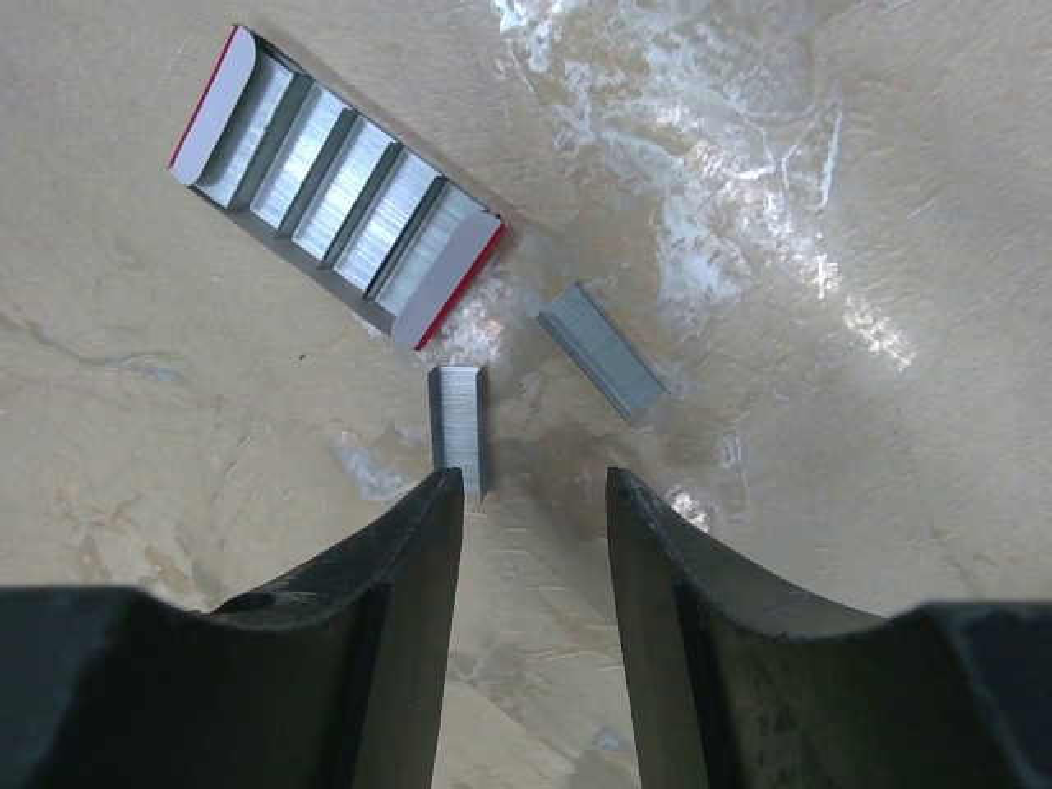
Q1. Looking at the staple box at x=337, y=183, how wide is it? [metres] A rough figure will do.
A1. 0.04 metres

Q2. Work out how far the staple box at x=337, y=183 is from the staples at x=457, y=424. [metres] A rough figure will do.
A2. 0.07 metres

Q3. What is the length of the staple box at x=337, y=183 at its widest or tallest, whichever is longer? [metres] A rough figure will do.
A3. 0.07 metres

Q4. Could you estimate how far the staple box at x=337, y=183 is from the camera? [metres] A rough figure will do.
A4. 0.16 metres

